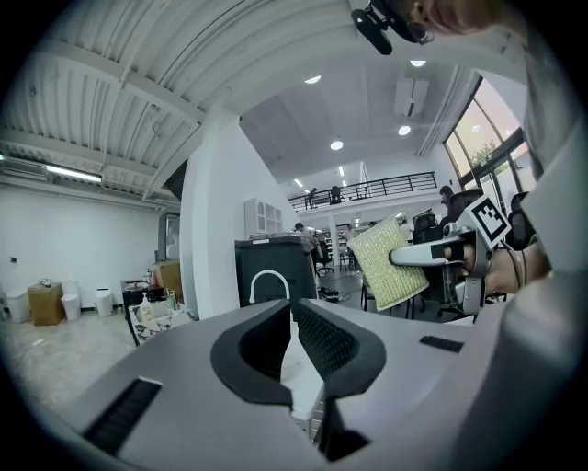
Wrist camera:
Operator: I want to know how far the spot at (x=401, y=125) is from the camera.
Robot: 3932 mm
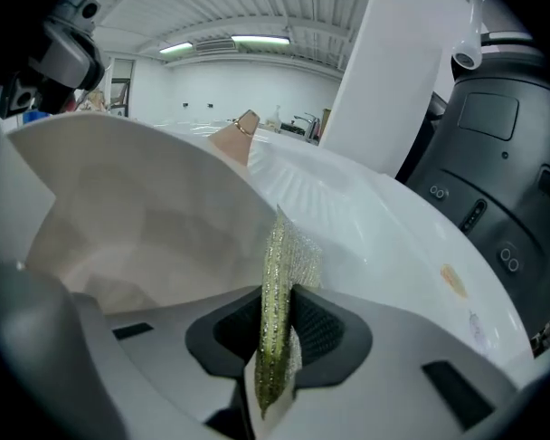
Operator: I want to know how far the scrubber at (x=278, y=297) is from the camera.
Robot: 87 mm
